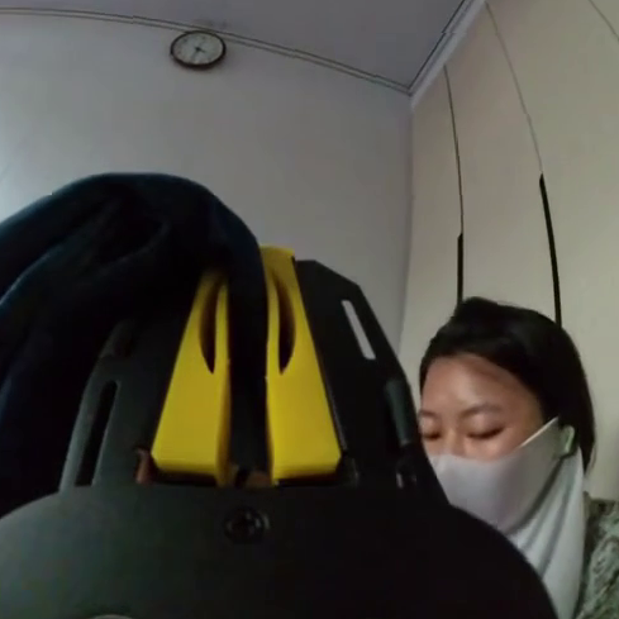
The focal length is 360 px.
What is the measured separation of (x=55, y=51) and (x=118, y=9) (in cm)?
60.6

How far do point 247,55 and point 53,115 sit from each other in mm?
1431

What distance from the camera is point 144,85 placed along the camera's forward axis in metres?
1.849

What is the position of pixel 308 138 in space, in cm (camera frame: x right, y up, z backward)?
(1.2, 107.1, -209.4)

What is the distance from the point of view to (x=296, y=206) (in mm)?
1981

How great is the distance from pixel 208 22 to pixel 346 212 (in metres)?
1.771

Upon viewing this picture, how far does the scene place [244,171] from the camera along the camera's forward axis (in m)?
1.937

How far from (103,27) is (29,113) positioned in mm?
963

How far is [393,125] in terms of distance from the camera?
230.7cm

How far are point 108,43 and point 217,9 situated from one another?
2.795 feet

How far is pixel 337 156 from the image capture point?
2124 millimetres

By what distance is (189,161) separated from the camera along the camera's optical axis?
185.1 cm

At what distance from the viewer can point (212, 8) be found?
186.6 centimetres

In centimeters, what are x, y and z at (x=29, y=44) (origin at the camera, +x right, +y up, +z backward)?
(-207.7, 192.3, -162.5)

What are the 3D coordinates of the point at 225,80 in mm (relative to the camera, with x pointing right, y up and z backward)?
(-533, 1523, -2020)

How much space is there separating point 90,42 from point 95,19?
30.9 cm

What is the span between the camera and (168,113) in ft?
6.118

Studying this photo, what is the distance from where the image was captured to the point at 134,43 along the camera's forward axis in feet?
6.163
